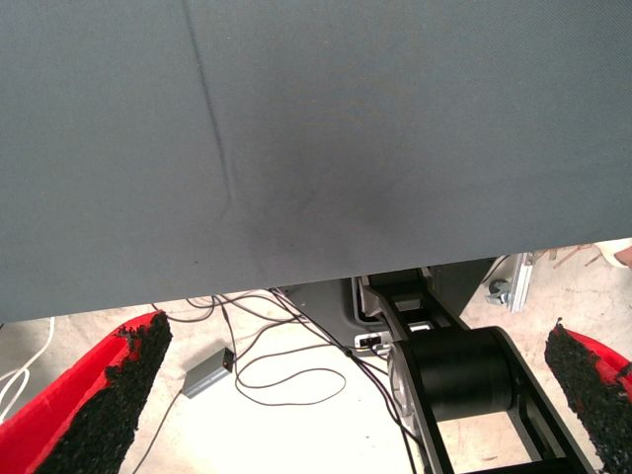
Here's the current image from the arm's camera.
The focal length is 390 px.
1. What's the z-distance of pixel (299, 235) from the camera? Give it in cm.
About 26.3 centimetres
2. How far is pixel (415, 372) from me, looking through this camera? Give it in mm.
About 504 millimetres
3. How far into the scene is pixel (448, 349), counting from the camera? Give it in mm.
About 532 millimetres
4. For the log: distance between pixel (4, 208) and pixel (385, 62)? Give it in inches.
About 9.7 inches
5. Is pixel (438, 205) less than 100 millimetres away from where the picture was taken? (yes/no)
No
